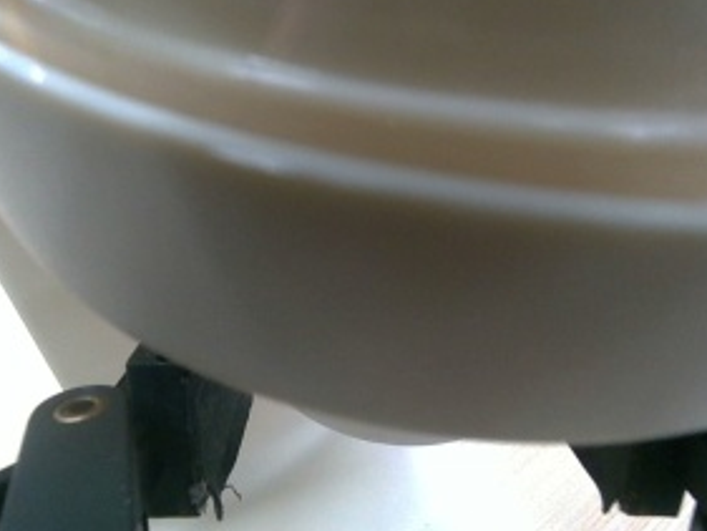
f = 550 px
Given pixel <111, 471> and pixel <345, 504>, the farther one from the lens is pixel <345, 504>.
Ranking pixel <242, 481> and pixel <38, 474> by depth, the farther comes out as pixel <242, 481>.
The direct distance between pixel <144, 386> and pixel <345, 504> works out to 13.8 centimetres.
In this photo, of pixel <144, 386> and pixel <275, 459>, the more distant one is pixel <275, 459>.
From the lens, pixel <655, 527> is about 19.4 centimetres away.
